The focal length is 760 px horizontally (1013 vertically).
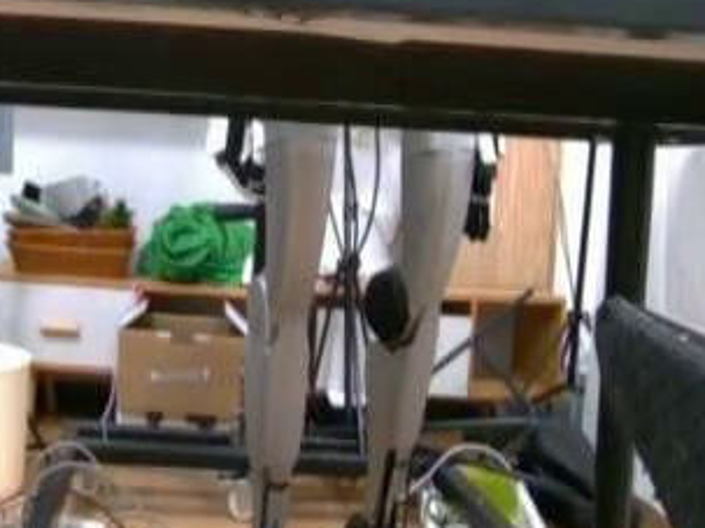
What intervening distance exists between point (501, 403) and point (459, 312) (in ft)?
0.892

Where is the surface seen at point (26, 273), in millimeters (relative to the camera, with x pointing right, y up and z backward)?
(-981, -21, -2142)

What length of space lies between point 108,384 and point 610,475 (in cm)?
155.7

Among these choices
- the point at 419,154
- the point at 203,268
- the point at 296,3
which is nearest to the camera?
the point at 296,3

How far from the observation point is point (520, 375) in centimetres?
254.7

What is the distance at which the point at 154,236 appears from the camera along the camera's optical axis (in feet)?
7.380

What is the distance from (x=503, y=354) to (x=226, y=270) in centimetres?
91.6

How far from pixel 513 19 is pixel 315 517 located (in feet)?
5.910

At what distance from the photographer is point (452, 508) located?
5.987 ft

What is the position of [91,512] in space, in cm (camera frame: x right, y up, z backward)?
(-63.8, -46.2, -175.4)

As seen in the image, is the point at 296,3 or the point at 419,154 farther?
the point at 419,154

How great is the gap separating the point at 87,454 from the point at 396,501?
0.848 metres

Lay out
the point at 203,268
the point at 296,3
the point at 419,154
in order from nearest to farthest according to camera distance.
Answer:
the point at 296,3
the point at 419,154
the point at 203,268

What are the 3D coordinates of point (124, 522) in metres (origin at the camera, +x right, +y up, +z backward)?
(-0.555, -0.476, -1.757)

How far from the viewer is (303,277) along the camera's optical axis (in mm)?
1080

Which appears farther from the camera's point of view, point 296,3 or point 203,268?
point 203,268

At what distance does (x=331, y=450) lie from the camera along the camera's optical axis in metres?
2.001

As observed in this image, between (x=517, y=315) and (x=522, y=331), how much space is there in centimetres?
4.3

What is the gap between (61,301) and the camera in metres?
2.137

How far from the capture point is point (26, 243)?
211.9 centimetres

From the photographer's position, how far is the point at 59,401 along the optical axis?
2265 millimetres

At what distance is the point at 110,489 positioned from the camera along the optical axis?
188.6 cm
